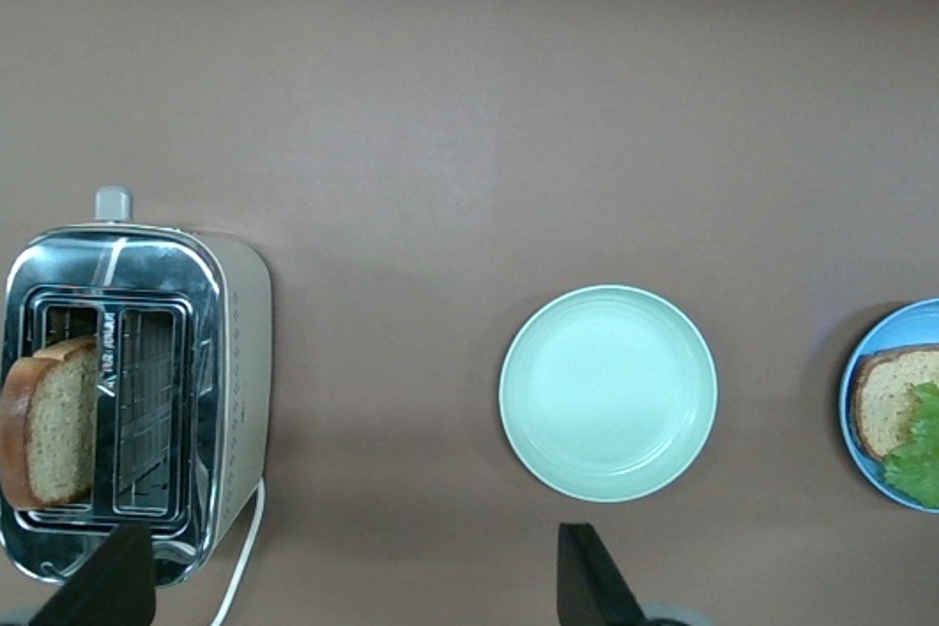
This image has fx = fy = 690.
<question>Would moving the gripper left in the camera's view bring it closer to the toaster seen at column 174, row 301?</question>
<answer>yes</answer>
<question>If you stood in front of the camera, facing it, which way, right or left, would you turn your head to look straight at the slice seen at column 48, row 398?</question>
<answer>right</answer>
